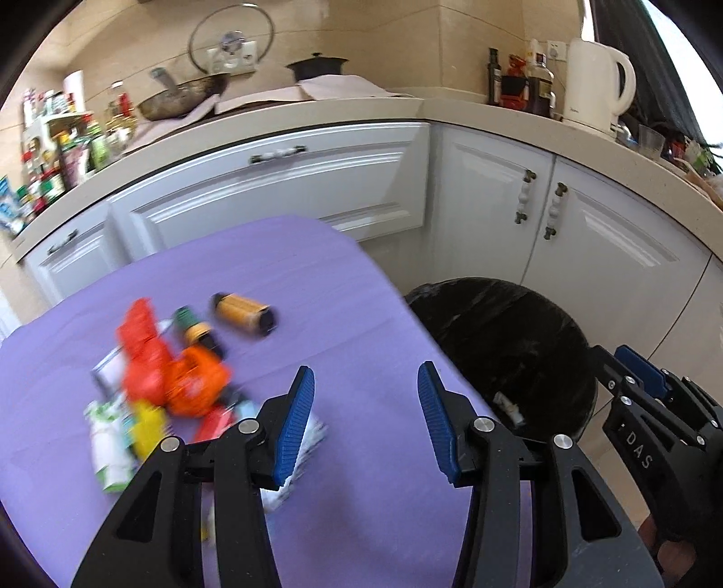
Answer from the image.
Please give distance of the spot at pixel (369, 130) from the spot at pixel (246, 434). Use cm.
Roughly 64.3 cm.
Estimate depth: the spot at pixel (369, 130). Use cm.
That's 54.3 cm.
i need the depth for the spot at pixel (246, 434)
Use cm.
7.0 cm.
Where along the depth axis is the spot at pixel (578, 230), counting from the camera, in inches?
Looks like 15.1 in.
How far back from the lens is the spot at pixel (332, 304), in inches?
Roughly 9.4 in.
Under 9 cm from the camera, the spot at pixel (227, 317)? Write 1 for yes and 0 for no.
0
